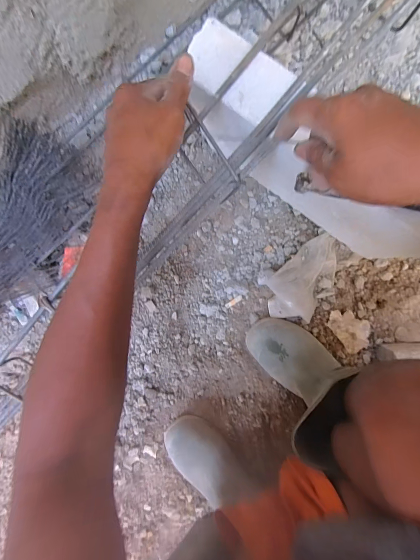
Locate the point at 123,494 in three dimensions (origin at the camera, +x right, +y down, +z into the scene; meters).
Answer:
(-0.172, 0.424, 0.557)

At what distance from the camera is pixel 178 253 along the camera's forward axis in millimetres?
549

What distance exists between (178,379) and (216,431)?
12.7 cm

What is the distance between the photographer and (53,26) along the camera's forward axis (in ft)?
1.18

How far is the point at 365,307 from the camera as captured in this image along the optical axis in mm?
549

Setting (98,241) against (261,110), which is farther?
(261,110)

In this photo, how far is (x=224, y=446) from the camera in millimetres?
558

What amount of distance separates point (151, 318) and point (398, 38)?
0.69m

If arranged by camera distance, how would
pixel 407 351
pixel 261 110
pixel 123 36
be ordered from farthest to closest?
pixel 407 351, pixel 123 36, pixel 261 110

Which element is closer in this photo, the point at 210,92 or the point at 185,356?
the point at 210,92

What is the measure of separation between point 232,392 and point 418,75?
69.9 cm

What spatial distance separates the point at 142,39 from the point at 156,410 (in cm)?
68.6

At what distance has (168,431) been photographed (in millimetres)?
542

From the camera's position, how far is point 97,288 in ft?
0.75

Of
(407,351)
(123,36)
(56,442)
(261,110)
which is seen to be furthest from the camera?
(407,351)

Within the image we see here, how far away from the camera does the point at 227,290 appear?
1.806ft

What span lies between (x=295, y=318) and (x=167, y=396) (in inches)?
11.77

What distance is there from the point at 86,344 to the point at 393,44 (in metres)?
0.71

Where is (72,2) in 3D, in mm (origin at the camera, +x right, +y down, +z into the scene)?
(-171, -345, 351)

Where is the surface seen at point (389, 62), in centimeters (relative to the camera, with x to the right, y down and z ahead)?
(32.9, -39.8, 51.6)

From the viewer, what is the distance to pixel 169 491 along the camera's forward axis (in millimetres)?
567

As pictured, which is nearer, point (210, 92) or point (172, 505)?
point (210, 92)

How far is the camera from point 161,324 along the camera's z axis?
55.1 cm
